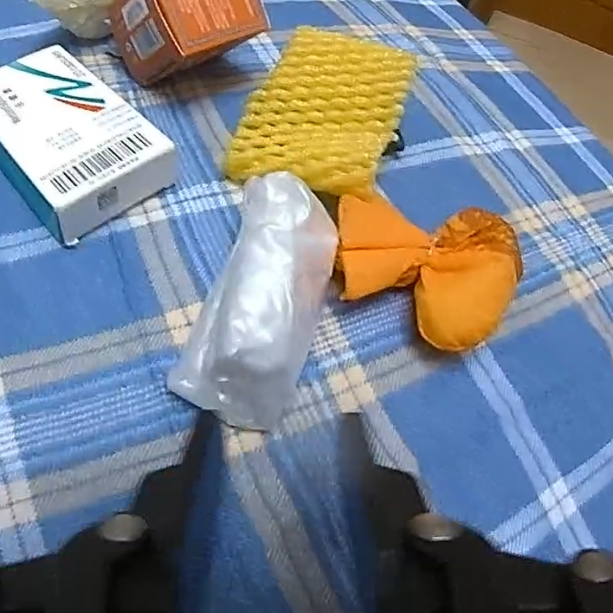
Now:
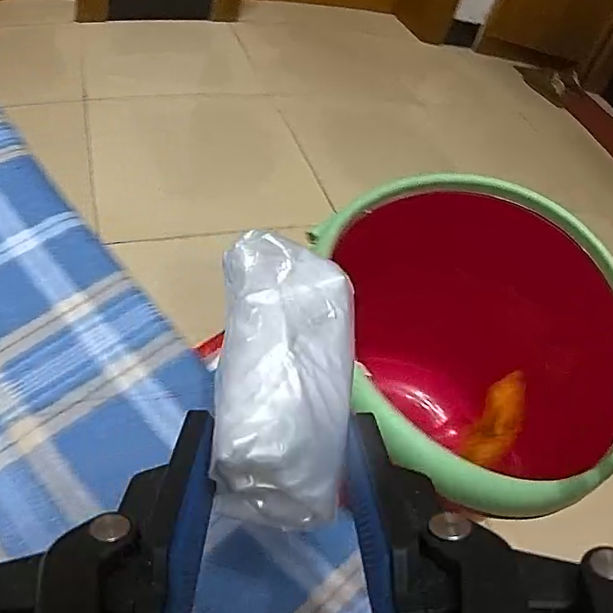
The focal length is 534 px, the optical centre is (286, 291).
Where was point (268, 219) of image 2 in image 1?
hidden
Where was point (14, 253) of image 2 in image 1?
[565, 140]
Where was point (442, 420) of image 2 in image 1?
out of view
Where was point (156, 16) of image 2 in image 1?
hidden
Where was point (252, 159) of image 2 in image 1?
hidden
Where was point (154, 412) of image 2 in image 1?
out of view
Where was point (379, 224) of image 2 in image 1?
out of view
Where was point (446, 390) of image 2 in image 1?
out of view
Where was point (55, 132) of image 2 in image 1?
hidden
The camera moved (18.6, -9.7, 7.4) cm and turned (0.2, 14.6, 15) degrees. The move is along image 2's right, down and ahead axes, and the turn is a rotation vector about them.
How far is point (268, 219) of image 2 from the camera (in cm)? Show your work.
In image 1: hidden, so can't triangulate
Depth by eye ≈ 109.3 cm
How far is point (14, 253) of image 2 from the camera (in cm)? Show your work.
In image 1: (565, 140)
Lens distortion: too large to triangulate
Depth by eye ≈ 22.2 cm
